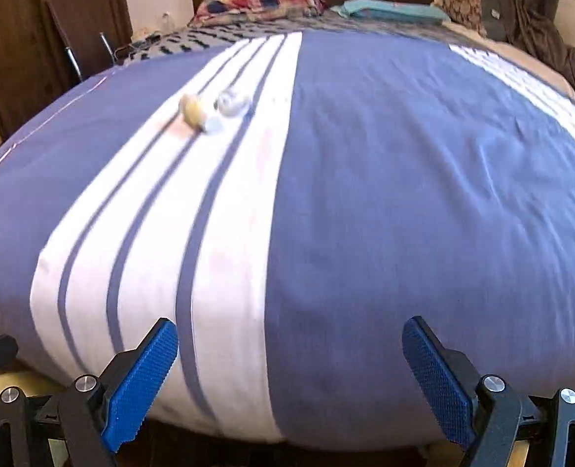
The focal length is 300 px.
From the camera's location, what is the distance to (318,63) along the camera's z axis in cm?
46.7

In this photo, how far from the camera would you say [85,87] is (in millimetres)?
654

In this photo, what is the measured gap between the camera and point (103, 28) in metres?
1.32

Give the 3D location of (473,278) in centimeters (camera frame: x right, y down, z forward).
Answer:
(10.6, 2.5, 14.8)

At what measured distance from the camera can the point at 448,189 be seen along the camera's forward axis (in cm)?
18.8

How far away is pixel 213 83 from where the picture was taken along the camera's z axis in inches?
17.50

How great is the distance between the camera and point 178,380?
0.529 feet

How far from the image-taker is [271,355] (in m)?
0.15

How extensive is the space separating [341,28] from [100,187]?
986mm

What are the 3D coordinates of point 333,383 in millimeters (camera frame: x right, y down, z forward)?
(25, 80, 147)

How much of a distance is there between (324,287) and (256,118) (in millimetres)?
223

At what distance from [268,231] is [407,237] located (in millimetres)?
81

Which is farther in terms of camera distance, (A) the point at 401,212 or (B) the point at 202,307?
(A) the point at 401,212

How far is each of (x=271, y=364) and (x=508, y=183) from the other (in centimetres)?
22.6

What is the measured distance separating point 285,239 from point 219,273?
4.2 cm

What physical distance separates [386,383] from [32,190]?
0.42 meters

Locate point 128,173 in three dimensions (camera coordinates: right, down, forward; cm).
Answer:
(-15.2, -5.8, 26.0)

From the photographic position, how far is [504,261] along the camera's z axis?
15.2cm

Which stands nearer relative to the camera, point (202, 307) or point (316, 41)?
point (202, 307)

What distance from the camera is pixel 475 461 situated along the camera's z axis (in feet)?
0.13

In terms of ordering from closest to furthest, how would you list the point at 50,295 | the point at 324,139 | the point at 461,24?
the point at 50,295 → the point at 324,139 → the point at 461,24

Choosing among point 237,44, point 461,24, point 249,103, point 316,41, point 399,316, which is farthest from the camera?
point 461,24

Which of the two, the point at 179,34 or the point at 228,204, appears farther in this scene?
the point at 179,34
